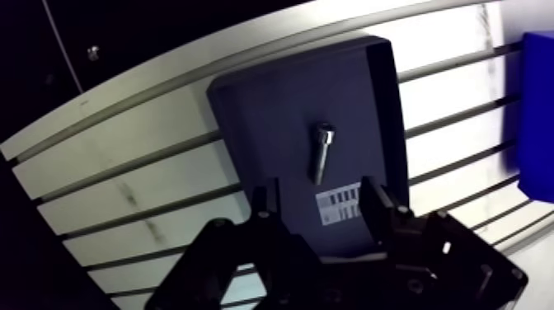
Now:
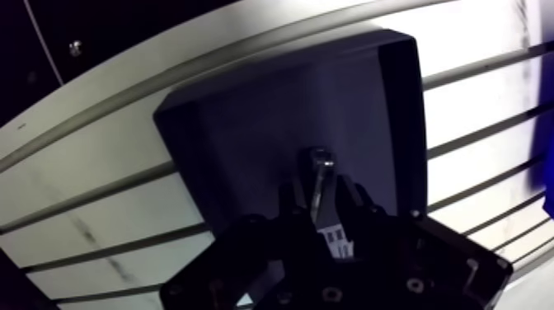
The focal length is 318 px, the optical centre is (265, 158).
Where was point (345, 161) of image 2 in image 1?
[343, 135]
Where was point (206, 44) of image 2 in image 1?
[242, 44]
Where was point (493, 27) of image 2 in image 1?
[459, 33]
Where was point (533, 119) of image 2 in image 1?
[501, 108]
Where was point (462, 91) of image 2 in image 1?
[434, 83]
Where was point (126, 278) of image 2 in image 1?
[159, 239]
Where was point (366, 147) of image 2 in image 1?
[359, 124]
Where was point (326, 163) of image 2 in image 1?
[329, 133]
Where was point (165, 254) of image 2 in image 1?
[196, 215]
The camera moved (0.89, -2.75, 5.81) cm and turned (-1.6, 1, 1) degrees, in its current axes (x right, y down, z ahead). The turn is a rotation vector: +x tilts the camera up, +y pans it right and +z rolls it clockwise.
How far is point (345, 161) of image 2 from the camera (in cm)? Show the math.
Match in image 1: (343, 135)
Lens distortion: small
Corrected for the turn = (343, 135) rotated by (1.6, -1, -1) degrees = (337, 125)
Parallax in y = 125 - 161 = -36 px
Pixels from centre = 125 - 158 = -33 px
Depth = (focal length * move down - pixels from centre * move ahead) / parallax = (318 * (-2.75) - (-33) * 5.81) / (-36) = (-874.5 - (-191.73)) / (-36) = -682.77 / (-36) = 19.0 cm
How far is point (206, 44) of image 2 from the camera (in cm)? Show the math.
Match in image 1: (242, 44)
Lens distortion: too large to triangulate
Depth ≈ 15.2 cm
